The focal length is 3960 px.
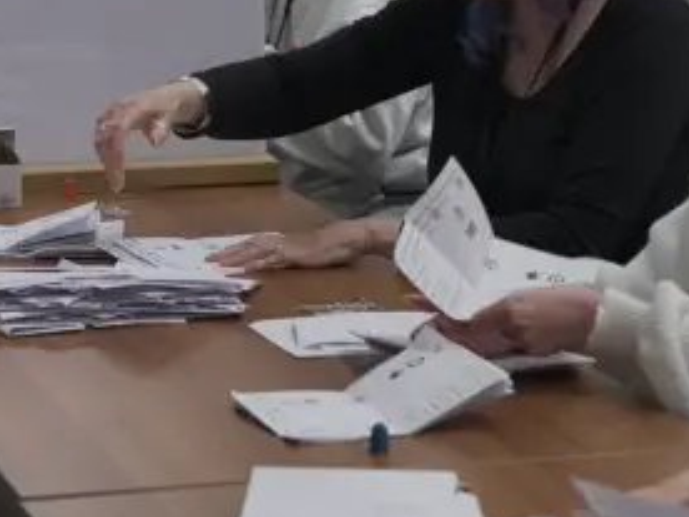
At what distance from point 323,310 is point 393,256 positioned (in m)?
0.26

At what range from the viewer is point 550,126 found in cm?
537

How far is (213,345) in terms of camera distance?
447 centimetres

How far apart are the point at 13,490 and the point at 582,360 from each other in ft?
2.94

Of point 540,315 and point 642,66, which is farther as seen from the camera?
point 642,66

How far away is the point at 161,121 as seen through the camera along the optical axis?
5612mm

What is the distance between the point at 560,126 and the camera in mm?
5360

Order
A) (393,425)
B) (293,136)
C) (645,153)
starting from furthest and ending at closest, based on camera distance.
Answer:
(293,136) → (645,153) → (393,425)

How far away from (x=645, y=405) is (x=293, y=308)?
76 centimetres

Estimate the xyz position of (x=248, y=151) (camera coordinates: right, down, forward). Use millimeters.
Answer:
(-150, -168, 6200)

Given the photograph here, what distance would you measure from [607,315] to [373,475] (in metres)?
0.66

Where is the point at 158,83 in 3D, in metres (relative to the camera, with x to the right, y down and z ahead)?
(-0.28, -0.26, 5.98)

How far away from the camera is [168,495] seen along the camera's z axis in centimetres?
357

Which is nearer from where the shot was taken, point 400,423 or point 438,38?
point 400,423

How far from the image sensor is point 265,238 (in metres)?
5.13

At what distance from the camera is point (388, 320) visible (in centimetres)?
455

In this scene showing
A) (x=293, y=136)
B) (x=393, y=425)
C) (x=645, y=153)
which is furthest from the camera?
(x=293, y=136)

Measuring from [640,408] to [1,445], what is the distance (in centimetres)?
68

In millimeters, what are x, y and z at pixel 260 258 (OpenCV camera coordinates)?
(-107, 0, 5070)

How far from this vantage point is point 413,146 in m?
6.56

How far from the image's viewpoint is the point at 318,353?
14.4 feet

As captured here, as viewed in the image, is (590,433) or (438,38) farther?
(438,38)

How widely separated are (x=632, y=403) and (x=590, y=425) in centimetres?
16
